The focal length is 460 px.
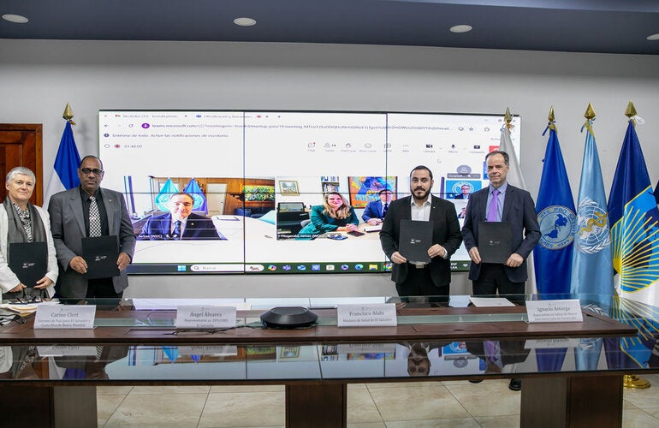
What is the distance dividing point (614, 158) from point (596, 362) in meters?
3.61

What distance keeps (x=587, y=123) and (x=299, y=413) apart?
3443mm

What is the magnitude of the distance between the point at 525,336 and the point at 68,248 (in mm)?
2744

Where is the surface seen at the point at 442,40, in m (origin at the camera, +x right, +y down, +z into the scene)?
(0.96, -1.47, 3.87)

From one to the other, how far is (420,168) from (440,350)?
180 cm

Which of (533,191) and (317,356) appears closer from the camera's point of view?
(317,356)

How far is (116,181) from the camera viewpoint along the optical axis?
3.80m

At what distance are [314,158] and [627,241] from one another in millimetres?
2605

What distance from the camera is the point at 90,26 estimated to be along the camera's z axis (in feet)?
11.6

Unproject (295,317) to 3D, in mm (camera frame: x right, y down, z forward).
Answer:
(-127, 388, 1714)

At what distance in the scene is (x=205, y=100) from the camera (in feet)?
12.8

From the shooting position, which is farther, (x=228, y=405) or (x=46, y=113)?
(x=46, y=113)

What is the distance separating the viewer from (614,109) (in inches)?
167

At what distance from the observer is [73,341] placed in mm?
1537

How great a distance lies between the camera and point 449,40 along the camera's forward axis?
3.87 m

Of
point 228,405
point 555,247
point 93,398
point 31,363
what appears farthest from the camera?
point 555,247

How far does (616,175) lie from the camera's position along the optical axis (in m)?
3.80

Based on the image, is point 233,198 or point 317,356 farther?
point 233,198

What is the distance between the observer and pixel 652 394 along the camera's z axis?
3084 mm

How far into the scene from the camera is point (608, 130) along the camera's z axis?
4.25 meters

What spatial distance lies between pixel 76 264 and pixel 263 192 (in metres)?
1.55

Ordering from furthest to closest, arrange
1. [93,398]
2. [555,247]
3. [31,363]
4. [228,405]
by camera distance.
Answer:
[555,247], [228,405], [93,398], [31,363]

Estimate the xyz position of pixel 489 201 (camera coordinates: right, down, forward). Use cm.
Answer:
(108, -8, 307)
